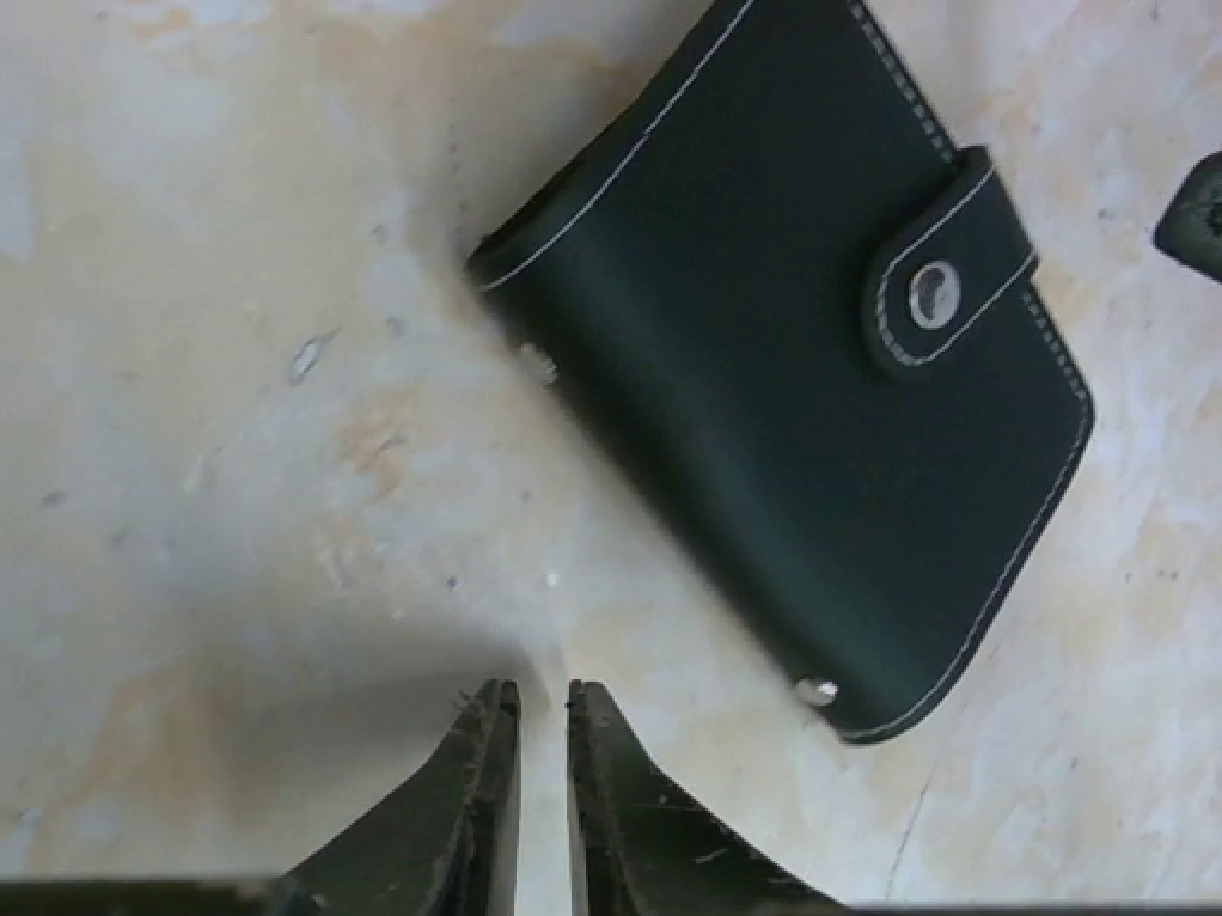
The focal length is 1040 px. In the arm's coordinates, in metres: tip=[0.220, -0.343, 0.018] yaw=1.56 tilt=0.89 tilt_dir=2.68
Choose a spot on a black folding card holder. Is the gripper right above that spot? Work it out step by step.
Black folding card holder: pixel (759, 288)
Going straight down, the gripper lands at: (519, 698)
Gap right in the picture ≈ 0.028 m
Gap up in the picture ≈ 0.060 m
Picture right, in the arm's axes = (cos(yaw), sin(yaw)) = (cos(1.56), sin(1.56)) = (0.011, 1.000)
Picture up, in the arm's axes = (-sin(yaw), cos(yaw)) = (-1.000, 0.011)
Move = gap right * picture right + gap up * picture up = 0.028 * (0.011, 1.000) + 0.060 * (-1.000, 0.011) = (-0.060, 0.029) m
Goal = tip + move = (0.220, -0.343) + (-0.060, 0.029) = (0.160, -0.314) m
Distance to move = sqrt((-0.060)^2 + 0.029^2) = 0.067 m
Lined up (within 0.02 m)? 0.067 >= 0.02, so no
